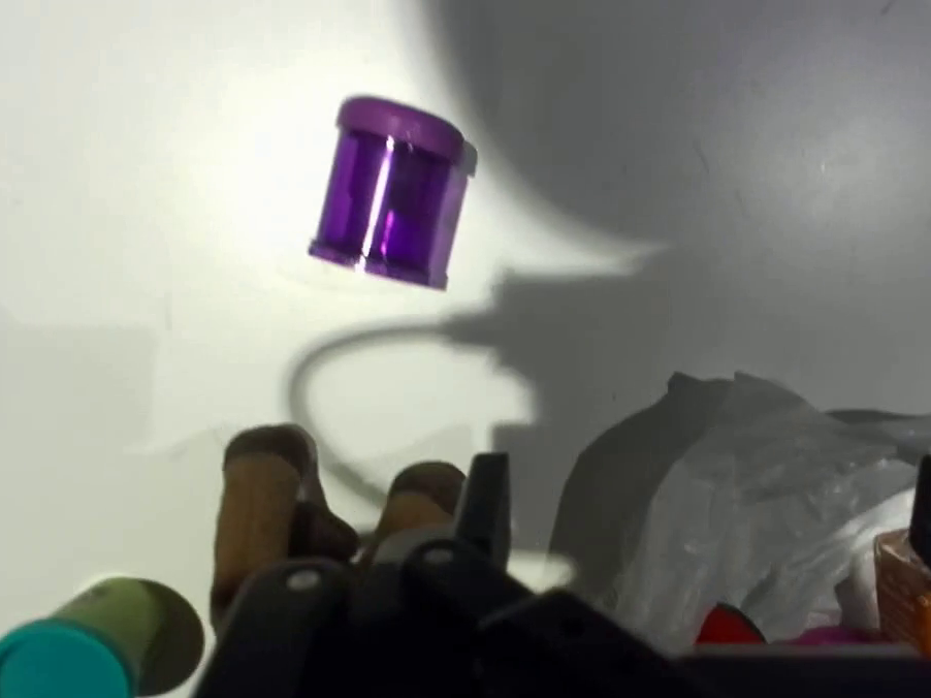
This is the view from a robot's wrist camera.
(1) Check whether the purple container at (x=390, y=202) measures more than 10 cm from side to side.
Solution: Nope.
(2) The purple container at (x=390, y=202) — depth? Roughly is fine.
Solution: Roughly 10 in from the viewpoint.
